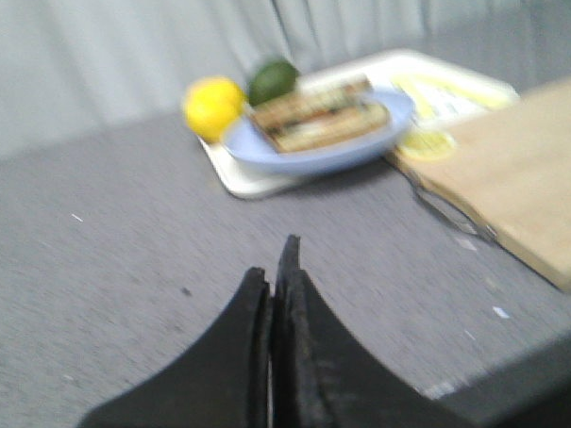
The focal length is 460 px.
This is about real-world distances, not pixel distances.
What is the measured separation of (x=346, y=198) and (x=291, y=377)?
38.6cm

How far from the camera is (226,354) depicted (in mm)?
79

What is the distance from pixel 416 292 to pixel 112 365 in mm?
225

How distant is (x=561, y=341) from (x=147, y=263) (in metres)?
0.330

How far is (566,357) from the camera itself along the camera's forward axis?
305 mm

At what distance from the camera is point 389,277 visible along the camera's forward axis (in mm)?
361

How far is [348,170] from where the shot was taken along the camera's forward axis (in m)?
0.509

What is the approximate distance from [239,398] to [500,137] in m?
0.482

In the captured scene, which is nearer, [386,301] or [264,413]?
[264,413]

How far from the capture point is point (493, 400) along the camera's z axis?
0.297 m

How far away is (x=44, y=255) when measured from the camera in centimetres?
47.5

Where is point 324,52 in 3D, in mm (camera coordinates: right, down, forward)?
(70, -293, 830)

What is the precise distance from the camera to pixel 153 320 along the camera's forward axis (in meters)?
0.368

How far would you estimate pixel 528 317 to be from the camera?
31.0 centimetres

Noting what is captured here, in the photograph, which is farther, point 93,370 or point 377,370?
point 93,370

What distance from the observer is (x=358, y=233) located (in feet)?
1.353

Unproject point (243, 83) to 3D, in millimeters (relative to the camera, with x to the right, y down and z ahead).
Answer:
(-74, -233, 816)

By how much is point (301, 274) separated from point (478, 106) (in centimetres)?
54.0

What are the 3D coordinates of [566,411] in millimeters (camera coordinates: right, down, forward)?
(210, 148, 355)

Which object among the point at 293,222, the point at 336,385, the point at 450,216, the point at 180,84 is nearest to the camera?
the point at 336,385

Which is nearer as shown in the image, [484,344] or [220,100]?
[484,344]

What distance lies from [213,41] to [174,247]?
0.446m

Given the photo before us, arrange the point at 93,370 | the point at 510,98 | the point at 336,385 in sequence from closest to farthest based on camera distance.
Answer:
the point at 336,385 < the point at 93,370 < the point at 510,98
